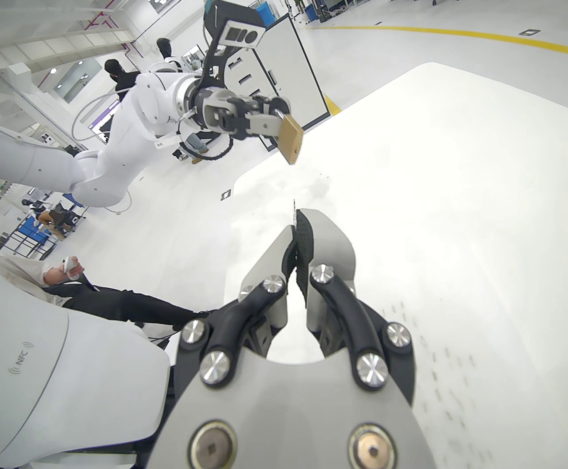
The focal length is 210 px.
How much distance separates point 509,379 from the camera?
5.85 inches

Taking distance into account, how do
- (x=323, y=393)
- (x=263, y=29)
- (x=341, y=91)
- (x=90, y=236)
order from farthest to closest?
(x=90, y=236), (x=341, y=91), (x=263, y=29), (x=323, y=393)

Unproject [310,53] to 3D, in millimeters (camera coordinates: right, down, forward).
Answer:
(361, -3140, 3825)

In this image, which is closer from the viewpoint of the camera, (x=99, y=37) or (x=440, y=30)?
(x=440, y=30)

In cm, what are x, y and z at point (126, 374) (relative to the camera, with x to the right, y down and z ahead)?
(-27.6, 25.3, 32.1)

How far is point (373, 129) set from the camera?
44.8 centimetres

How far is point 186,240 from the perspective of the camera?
2.017m

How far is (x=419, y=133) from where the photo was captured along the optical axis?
1.217 ft

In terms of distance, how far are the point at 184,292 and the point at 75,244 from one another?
13.958 ft

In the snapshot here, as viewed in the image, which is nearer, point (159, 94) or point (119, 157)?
point (159, 94)

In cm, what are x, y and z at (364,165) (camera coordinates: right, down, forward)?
(13.6, -10.7, 39.3)

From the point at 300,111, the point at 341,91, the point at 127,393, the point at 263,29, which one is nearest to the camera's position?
the point at 263,29

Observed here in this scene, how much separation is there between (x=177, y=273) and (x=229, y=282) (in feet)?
5.429

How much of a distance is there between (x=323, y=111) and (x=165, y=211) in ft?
7.459

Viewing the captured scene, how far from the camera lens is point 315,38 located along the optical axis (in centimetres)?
432.6

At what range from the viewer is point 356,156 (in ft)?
1.378

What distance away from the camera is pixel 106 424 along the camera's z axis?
263 mm

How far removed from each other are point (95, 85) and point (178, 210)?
4.321 m

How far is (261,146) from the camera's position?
2.473 meters

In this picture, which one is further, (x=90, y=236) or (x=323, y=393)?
(x=90, y=236)

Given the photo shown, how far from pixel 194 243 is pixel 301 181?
1731 millimetres

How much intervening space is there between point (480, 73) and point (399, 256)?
2.079 m

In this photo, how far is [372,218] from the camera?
1.022ft
